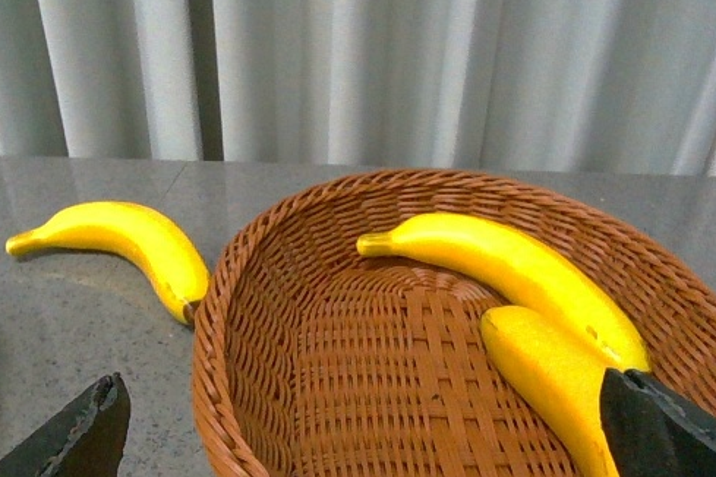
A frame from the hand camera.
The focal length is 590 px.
In 3D, how far are the fingertips from the brown wicker basket at <365, 435>?
A. 37 cm
B. 20 cm
C. 68 cm
D. 11 cm
B. 20 cm
